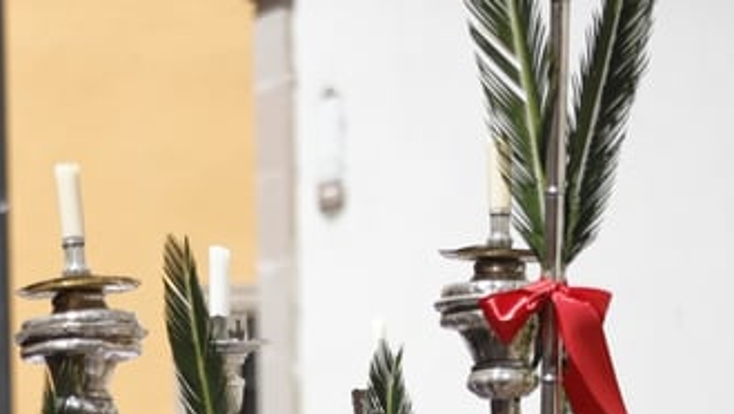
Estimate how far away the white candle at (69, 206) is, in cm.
1020.0
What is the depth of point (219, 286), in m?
11.725
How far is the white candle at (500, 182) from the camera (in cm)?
1065.8
